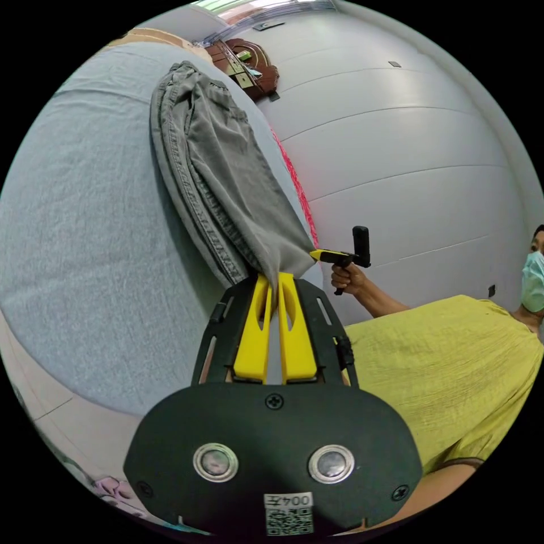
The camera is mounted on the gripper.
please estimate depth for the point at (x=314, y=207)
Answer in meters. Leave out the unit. 1.44
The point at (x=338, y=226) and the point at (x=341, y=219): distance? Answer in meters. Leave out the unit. 0.08
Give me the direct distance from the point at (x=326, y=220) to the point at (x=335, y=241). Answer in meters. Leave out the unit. 0.23
